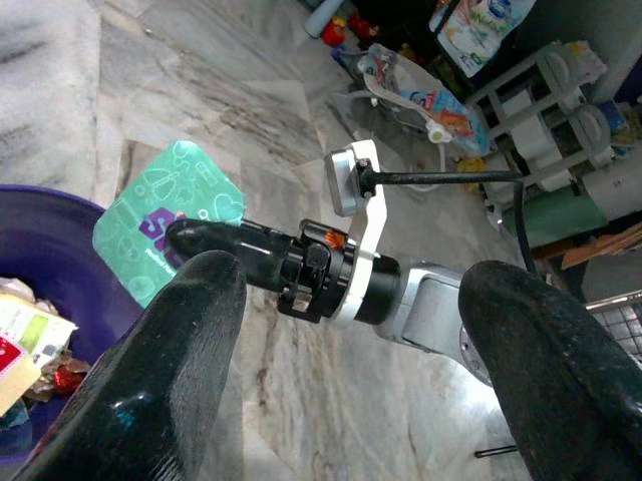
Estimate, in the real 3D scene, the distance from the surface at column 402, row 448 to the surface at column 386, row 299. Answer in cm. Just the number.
107.7
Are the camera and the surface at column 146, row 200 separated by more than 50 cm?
no
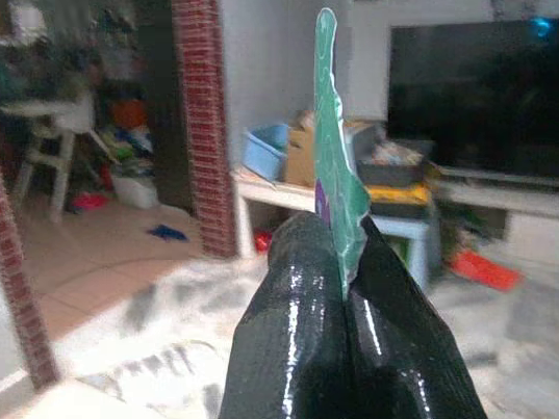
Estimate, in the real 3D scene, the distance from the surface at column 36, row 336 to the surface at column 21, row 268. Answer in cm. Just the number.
20.7
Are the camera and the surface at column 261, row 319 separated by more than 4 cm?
yes
